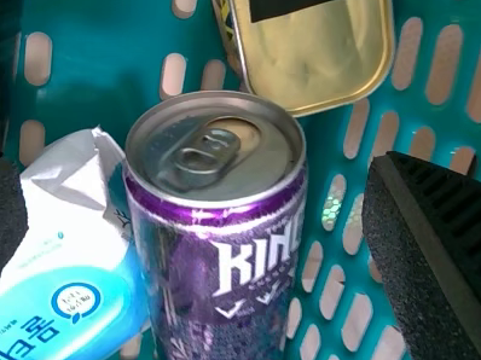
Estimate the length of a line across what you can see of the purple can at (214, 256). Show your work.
True size ≈ 4.9 cm
Edges: (140, 256), (296, 256)
Apparent size = 296 - 140 = 156 px
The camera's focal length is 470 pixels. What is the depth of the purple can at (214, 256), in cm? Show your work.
Depth = focal length × true size / apparent size = 470 × 4.9 / 156 = 14.8 cm
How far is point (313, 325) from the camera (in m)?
0.204
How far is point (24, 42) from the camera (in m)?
0.189
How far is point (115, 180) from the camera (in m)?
0.173
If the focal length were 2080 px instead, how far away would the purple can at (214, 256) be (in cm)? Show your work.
Depth = focal length × true size / apparent size = 2080 × 4.9 / 156 = 65.3 cm
